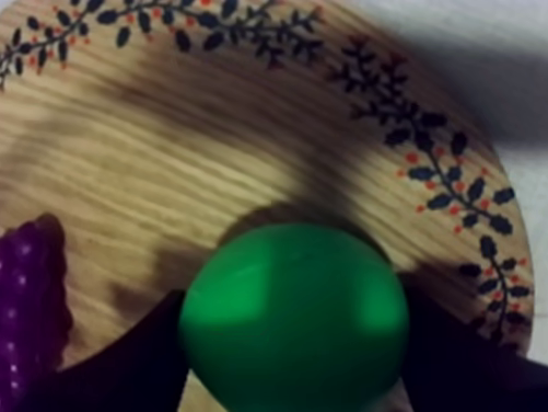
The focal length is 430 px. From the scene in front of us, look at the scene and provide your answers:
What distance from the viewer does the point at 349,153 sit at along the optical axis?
136mm

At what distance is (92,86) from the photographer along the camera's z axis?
14.8 cm

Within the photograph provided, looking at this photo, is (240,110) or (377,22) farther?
(240,110)

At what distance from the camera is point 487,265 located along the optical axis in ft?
0.441

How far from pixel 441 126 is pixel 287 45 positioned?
2.16 inches

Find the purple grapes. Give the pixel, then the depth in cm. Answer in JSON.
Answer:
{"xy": [1, 313], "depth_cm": 15.0}

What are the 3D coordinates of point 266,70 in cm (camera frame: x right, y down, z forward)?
(-0.3, -4.4, 13.3)

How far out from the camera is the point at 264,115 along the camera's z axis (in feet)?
0.456

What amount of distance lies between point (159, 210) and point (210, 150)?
0.111 feet

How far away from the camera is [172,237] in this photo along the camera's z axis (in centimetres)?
16.5

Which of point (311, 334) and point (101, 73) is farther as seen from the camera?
point (101, 73)

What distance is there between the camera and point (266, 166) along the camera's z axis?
0.146 metres

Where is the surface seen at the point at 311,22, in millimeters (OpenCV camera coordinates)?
(11, -57, 122)

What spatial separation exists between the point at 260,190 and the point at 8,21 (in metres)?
0.131

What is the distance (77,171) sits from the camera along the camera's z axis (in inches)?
6.48

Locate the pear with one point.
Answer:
(293, 315)

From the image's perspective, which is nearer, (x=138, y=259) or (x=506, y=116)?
(x=506, y=116)

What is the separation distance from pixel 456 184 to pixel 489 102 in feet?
0.110

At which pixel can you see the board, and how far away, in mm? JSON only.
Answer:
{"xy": [196, 132], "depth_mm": 148}

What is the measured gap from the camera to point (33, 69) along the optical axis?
0.487 ft
